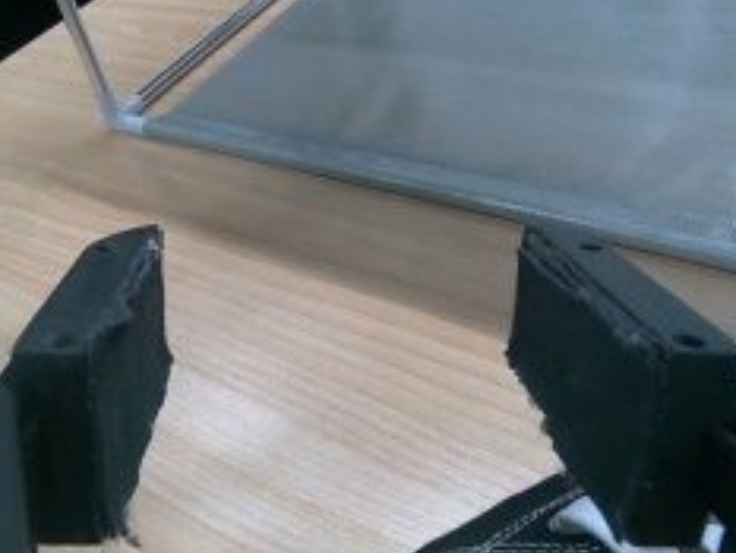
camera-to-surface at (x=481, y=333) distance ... 275 millimeters
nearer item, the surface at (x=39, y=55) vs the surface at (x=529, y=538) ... the surface at (x=529, y=538)
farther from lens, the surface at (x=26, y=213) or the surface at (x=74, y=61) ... the surface at (x=74, y=61)
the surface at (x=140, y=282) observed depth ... 83 millimeters
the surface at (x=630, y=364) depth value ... 78 millimeters
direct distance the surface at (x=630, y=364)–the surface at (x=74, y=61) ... 523 millimeters
